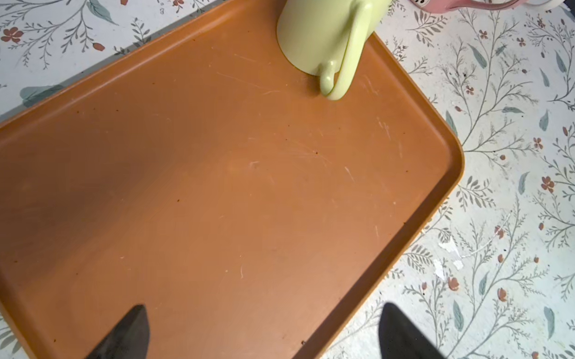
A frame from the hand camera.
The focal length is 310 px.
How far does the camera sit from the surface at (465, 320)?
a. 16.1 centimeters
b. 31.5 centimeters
b.
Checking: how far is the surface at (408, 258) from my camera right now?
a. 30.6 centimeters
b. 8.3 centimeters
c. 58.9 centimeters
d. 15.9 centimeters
a.
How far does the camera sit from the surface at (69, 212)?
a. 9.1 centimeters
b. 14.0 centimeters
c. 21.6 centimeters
c.
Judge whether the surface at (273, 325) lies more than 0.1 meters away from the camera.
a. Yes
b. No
a.
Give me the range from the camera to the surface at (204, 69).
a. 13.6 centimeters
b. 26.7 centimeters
b.
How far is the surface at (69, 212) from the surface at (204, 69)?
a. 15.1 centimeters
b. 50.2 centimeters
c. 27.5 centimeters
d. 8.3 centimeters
a.
